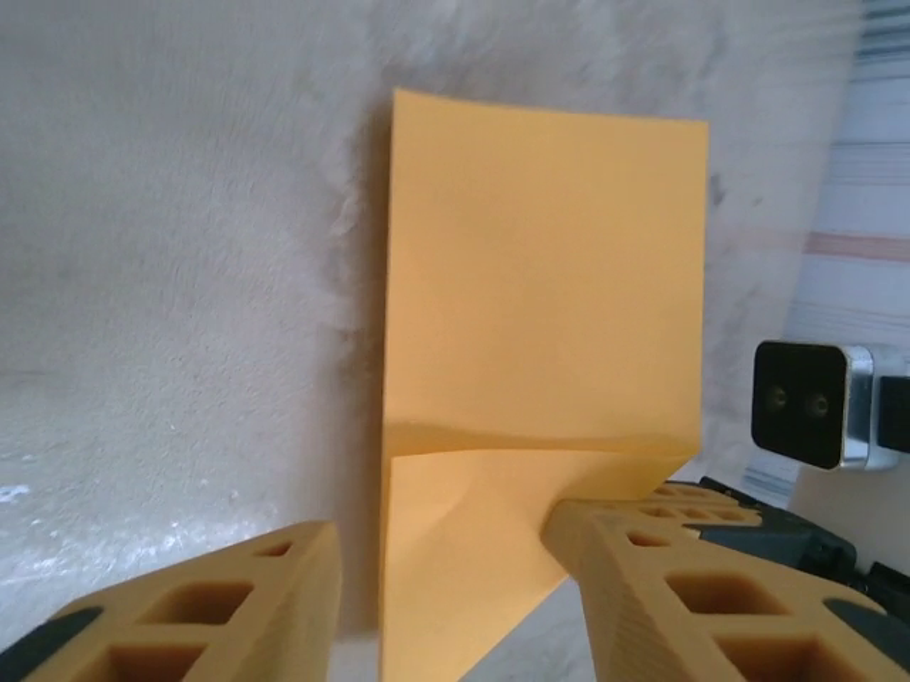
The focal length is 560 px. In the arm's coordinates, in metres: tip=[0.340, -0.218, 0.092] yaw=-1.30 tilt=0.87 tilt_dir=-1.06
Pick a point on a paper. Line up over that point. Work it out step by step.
Paper: at (548, 228)
Going straight down, the gripper lands at: (227, 415)
Offset right in the picture ≈ 0.082 m
Offset up in the picture ≈ 0.046 m
Picture right, in the arm's axes = (cos(yaw), sin(yaw)) = (cos(-1.30), sin(-1.30)) = (0.267, -0.964)
Picture up, in the arm's axes = (-sin(yaw), cos(yaw)) = (0.964, 0.267)
Move = offset right · picture right + offset up · picture up = 0.082 · (0.267, -0.964) + 0.046 · (0.964, 0.267) = (0.066, -0.067) m
Target = tip + move = (0.340, -0.218) + (0.066, -0.067) = (0.406, -0.285) m
Distance to move = √(0.066² + (-0.067)²) = 0.094 m
Lined up before the move (within 0.02 m)? 0.094 ≥ 0.02, so no
